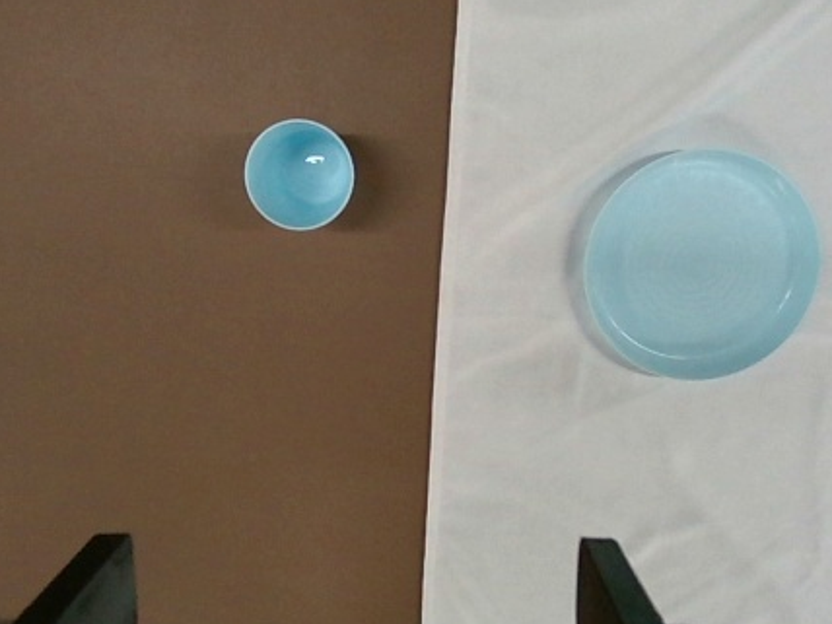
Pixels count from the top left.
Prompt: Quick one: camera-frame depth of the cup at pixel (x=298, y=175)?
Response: 23.8 in.

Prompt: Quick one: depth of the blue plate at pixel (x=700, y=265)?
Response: 23.8 in.

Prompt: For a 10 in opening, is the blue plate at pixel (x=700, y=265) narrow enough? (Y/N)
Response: Y.

